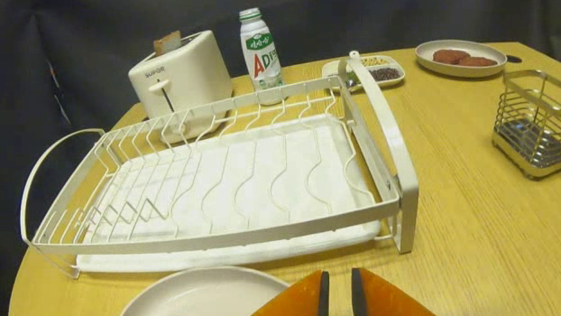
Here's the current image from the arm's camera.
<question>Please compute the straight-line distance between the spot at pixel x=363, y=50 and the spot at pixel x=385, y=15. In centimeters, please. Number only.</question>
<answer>14.0</answer>
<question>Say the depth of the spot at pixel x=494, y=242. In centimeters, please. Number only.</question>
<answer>17.6</answer>
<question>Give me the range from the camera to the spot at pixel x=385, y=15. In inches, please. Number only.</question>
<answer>28.7</answer>
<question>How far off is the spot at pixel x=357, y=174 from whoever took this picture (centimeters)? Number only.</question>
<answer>29.7</answer>
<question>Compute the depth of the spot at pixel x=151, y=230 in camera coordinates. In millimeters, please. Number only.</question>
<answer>309</answer>
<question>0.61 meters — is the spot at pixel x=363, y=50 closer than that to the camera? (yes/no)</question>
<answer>No</answer>
